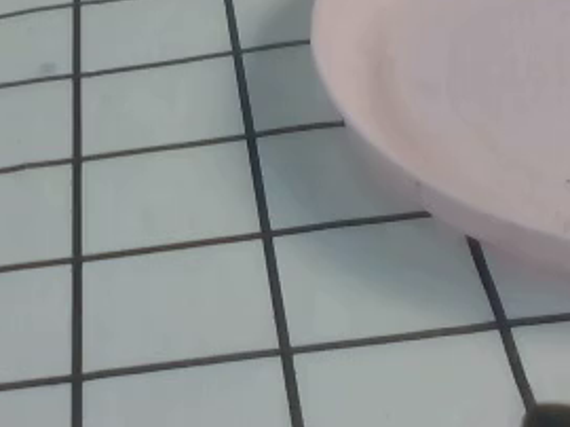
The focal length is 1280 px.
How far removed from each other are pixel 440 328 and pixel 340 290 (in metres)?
0.025

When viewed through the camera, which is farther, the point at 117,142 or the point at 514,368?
the point at 117,142

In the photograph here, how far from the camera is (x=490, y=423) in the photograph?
0.267m

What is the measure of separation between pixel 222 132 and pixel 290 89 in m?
0.024

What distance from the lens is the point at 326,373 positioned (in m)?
0.279

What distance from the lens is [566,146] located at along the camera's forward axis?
12.70 inches

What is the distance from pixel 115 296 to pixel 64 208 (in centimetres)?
3.7

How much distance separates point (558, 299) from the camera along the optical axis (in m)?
0.290

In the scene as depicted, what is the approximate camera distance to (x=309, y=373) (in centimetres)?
27.9

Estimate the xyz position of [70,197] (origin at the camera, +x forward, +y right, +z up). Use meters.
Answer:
(0.328, -0.055, 0.004)

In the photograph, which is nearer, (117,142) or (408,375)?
(408,375)

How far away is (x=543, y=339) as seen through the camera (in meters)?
0.282

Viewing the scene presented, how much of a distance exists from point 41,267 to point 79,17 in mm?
108

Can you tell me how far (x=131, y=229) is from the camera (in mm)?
317

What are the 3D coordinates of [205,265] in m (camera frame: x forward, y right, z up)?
(0.306, -0.019, -0.012)

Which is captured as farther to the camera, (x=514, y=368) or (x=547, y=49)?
(x=547, y=49)

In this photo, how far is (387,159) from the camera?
30.2cm

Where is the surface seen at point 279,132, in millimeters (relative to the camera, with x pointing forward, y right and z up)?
(340, -1, 21)

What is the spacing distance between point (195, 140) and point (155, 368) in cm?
7.9

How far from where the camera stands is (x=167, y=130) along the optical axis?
0.345 meters

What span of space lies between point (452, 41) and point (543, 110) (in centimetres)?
3.7
